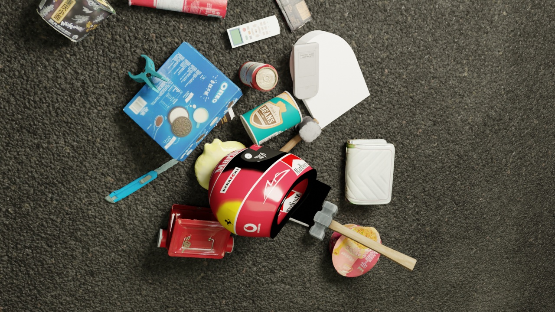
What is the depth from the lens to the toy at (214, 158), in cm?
111.8
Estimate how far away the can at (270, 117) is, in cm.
110.6
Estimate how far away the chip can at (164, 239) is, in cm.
116.2
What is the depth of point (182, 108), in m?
0.972
